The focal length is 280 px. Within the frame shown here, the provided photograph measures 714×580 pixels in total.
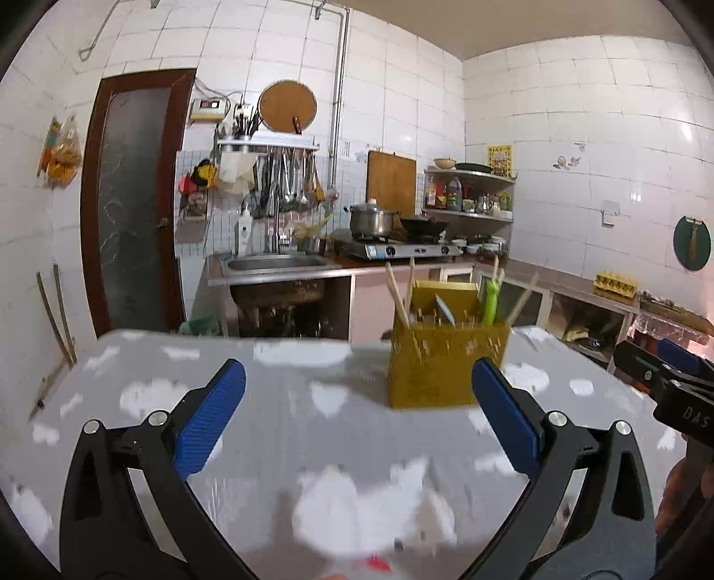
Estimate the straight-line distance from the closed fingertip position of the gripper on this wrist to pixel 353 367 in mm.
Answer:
331

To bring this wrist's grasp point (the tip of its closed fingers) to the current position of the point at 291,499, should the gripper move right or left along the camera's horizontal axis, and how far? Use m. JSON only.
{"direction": "left", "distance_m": 0.062}

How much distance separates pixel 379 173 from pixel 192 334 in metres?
1.552

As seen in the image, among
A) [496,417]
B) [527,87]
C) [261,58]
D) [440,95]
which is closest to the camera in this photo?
[496,417]

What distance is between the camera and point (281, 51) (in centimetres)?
123.1

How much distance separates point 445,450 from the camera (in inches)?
10.61

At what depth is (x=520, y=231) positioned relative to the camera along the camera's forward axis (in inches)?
74.09

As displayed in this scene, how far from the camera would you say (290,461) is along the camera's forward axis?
248 millimetres

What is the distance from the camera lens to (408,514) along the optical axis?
0.186 m

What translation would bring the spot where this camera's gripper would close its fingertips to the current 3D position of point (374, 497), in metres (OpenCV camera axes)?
(0.017, 0.173, 0.078)

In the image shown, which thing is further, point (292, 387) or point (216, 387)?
point (292, 387)

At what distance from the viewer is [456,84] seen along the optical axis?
6.552 feet

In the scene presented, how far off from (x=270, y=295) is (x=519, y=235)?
1.869m

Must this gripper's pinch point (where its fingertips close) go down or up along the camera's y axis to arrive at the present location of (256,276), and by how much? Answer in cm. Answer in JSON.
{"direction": "up", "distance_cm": 6.3}

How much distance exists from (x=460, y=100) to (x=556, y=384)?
2.633m

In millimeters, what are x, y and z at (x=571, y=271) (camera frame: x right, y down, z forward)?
(1541, -86, 1541)

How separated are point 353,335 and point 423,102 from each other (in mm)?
1906

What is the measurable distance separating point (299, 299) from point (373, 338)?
0.486m

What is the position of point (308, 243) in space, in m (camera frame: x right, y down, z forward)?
(-0.285, -0.239, 1.597)

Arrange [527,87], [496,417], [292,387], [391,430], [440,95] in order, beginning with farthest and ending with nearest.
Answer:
[440,95] → [527,87] → [292,387] → [391,430] → [496,417]

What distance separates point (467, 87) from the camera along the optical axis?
79.44 inches

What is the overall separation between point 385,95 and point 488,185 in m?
1.082

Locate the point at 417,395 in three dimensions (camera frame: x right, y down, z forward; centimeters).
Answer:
(8.0, 15.0, 34.3)

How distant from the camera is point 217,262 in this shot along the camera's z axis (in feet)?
3.960

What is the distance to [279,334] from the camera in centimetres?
144.5

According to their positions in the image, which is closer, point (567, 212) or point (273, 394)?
point (273, 394)

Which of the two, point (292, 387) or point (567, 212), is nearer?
point (292, 387)
